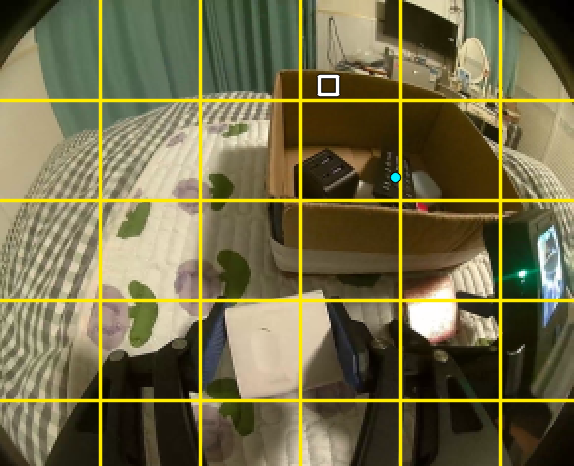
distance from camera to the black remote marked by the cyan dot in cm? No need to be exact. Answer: The black remote marked by the cyan dot sits about 17 cm away.
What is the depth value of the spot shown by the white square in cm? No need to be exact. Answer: The spot shown by the white square sits about 19 cm away.
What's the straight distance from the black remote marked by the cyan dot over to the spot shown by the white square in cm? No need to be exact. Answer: Roughly 13 cm.
